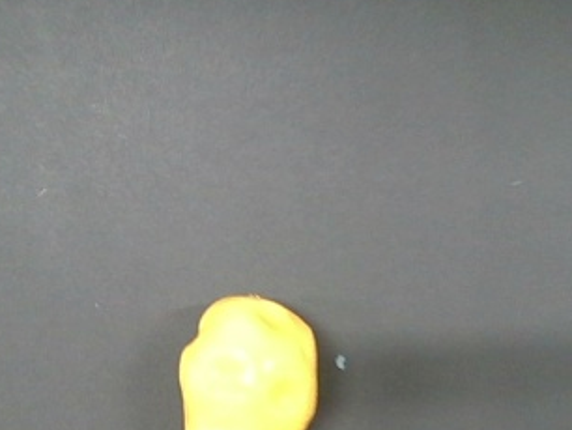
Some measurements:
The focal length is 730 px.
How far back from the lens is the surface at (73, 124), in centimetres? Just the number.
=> 36.6
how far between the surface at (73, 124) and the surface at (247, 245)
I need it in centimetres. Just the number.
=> 10.5
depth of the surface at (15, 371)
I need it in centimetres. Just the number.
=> 36.2
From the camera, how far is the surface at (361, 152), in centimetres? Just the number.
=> 36.9
